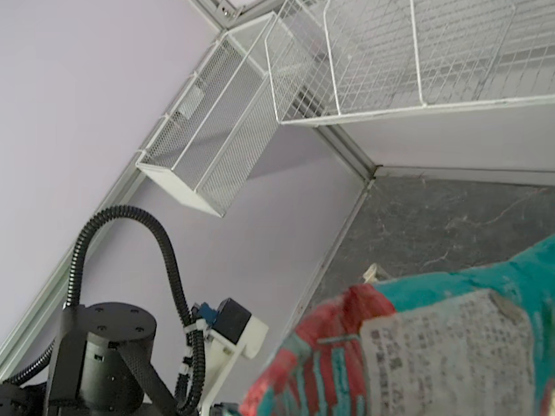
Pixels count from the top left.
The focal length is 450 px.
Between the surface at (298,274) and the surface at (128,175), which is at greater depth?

That's the surface at (298,274).

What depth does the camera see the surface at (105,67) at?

64.8 cm from the camera.

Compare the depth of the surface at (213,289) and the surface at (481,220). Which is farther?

The surface at (213,289) is more distant.

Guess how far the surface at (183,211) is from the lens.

Its depth is about 75.8 cm.

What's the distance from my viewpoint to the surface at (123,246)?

Roughly 69.6 cm from the viewpoint.

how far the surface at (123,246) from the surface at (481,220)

Estimated: 54.0 cm.

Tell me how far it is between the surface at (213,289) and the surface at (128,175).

It comes to 25.6 cm.

